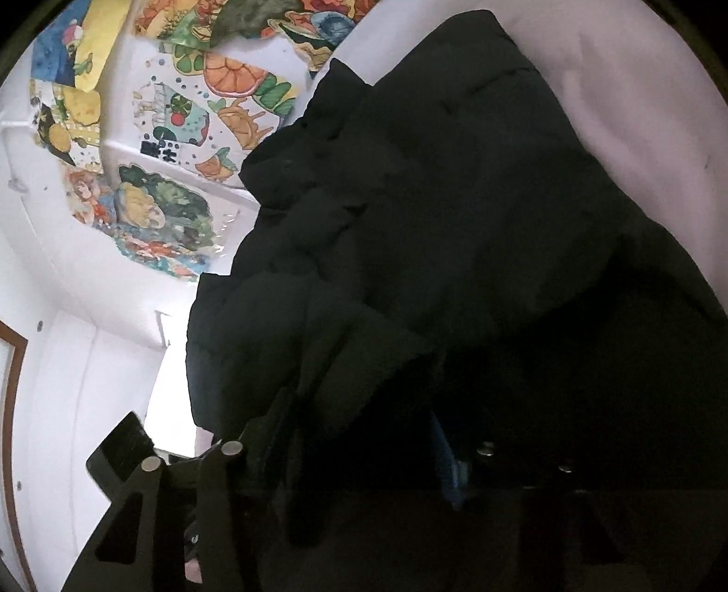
Operator: I want to know how far the point at x=137, y=313 is from the point at x=149, y=337.
A) 0.396 m
B) 0.666 m
Robot: A) 0.396 m
Operator: Estimate the camera's range to the point at x=485, y=270.
A) 0.054 m
B) 0.013 m
C) 0.111 m
D) 0.027 m
Robot: C) 0.111 m
Operator: How far is the point at x=137, y=313 from me, looking through this camera?
A) 1.177 m
B) 0.571 m
Robot: A) 1.177 m
Operator: How far from the camera would you say the point at x=158, y=224 is?
A) 0.602 m
B) 1.129 m
Robot: A) 0.602 m
Operator: what is distance of the point at x=149, y=337 to the camera
A) 0.691 m
B) 0.324 m
C) 1.474 m
Robot: C) 1.474 m
Operator: Need depth of the point at x=139, y=386 from the camera.
A) 1.463 m
B) 3.015 m
Robot: A) 1.463 m
